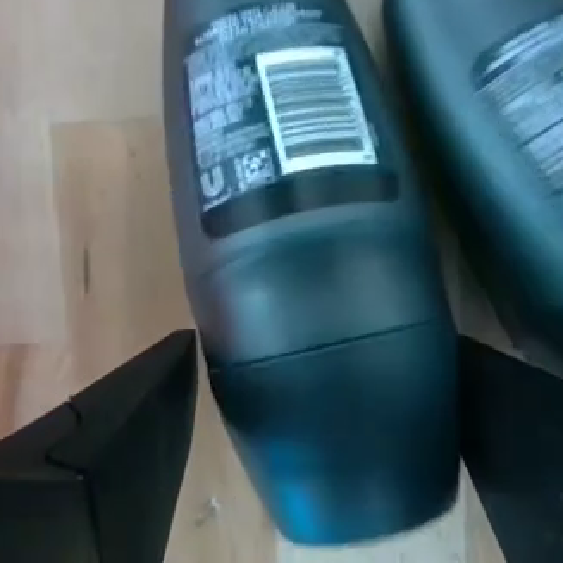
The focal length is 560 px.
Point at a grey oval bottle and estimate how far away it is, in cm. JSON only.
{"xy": [307, 271], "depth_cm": 8.3}
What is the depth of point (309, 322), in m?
0.082
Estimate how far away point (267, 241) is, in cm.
8.4
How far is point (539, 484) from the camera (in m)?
0.074
